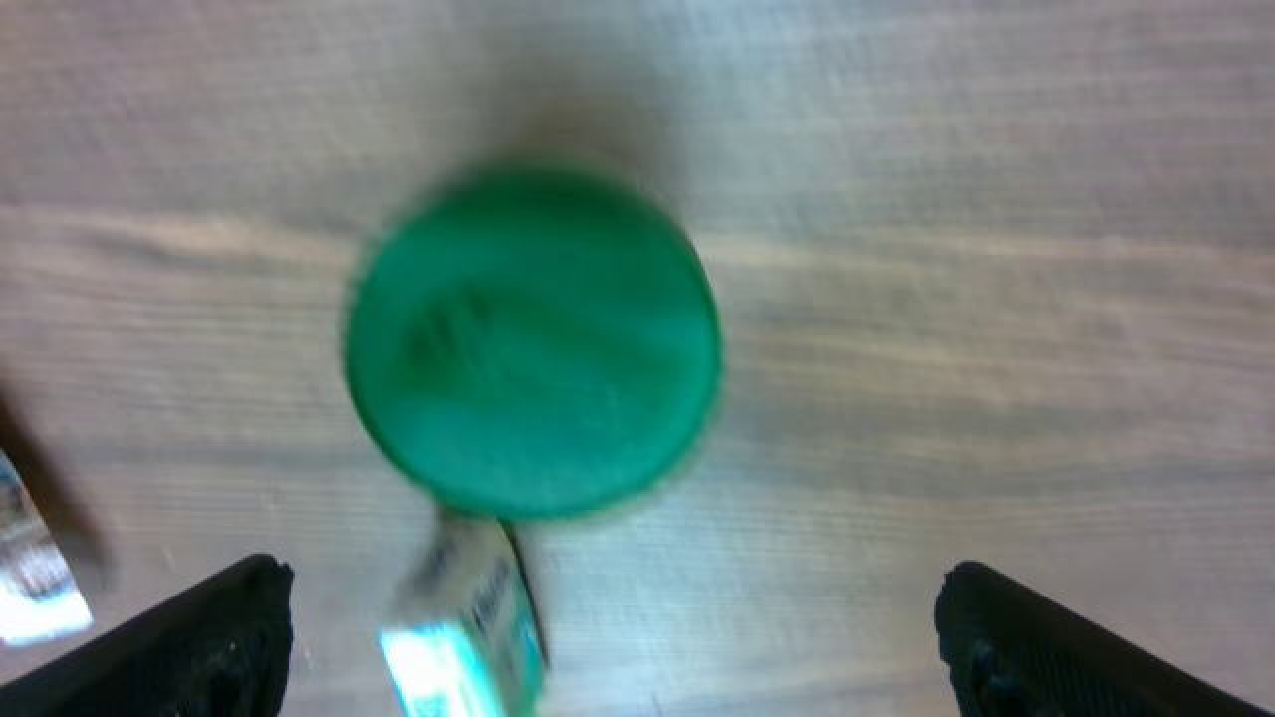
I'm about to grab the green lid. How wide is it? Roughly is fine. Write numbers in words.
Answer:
six centimetres
